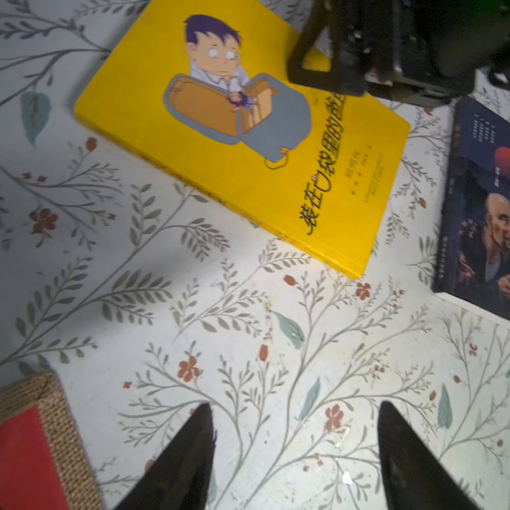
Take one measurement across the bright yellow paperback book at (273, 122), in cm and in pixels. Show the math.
Physical size ≈ 21.3 cm
Opposite edges: (125, 36), (390, 190)
Size in the image = √((390 − 125)² + (190 − 36)²) = 306 px
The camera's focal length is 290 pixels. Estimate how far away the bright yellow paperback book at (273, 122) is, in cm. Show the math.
Depth = focal length × physical size / size in the image = 290 × 21.3 / 306 = 20.2 cm
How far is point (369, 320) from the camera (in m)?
0.229
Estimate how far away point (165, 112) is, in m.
0.184
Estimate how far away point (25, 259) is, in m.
0.154
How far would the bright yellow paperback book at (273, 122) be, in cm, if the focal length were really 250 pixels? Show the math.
Depth = focal length × physical size / size in the image = 250 × 21.3 / 306 = 17.4 cm
